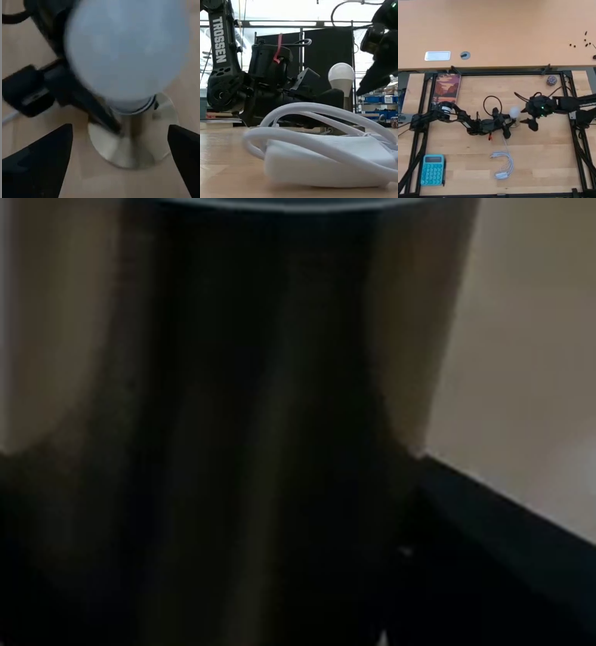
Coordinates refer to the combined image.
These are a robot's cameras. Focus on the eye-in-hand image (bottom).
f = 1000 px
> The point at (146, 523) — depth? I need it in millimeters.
85 mm.
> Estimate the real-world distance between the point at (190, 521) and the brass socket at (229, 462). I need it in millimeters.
7 mm.
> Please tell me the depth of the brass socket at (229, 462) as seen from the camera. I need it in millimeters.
81 mm.
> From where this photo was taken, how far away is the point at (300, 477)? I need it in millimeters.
84 mm.
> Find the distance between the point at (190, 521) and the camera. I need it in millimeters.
84 mm.
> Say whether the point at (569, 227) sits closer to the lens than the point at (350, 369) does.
No.
